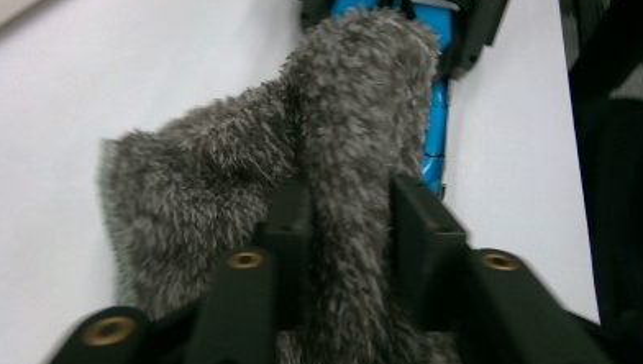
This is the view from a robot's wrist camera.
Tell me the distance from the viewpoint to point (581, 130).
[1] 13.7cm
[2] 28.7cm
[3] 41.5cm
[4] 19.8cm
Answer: 2
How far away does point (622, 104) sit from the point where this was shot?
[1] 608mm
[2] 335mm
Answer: 2
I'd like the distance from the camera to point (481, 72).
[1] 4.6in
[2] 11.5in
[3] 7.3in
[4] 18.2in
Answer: 3
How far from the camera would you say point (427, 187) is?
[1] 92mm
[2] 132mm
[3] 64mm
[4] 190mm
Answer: 1
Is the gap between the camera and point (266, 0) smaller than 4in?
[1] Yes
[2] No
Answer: 2
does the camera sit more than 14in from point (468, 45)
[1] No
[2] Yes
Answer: 1
